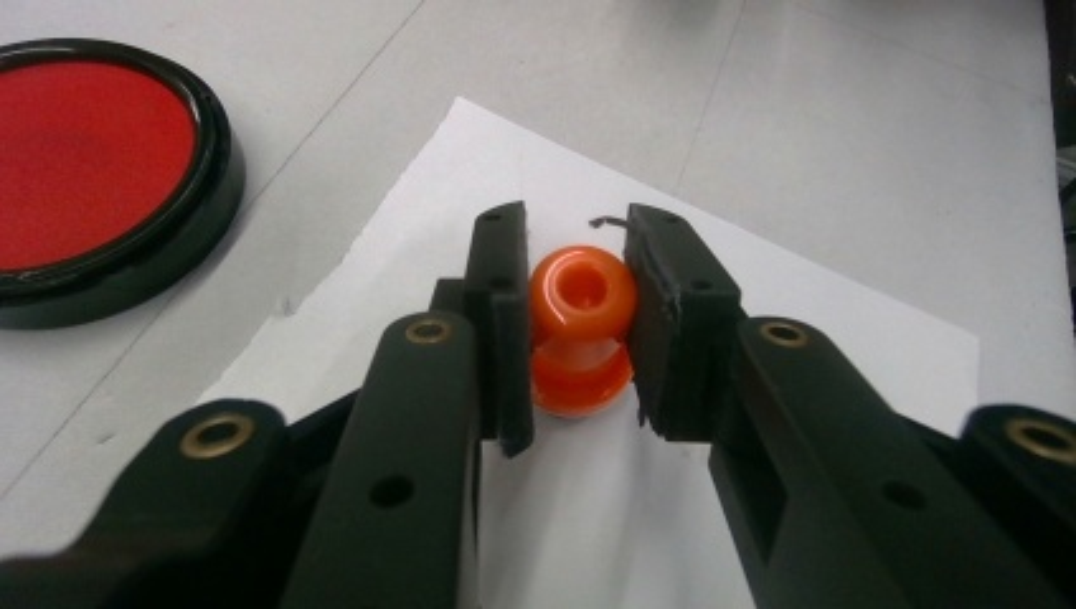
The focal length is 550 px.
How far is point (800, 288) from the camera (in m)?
0.137
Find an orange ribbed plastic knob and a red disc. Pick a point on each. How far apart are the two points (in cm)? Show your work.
Orange ribbed plastic knob: at (579, 280), depth ~ 9.9 cm
Red disc: at (95, 120), depth ~ 11.9 cm
Difference in the image plane ~ 11.0 cm
Depth difference = 11.9 - 9.9 = 2.0 cm
Distance = sqrt(difference in the image plane**2 + depth difference**2) = sqrt(11.0**2 + 2.0**2) = 11.2 cm
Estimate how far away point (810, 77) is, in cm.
17.5
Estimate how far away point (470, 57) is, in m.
0.159
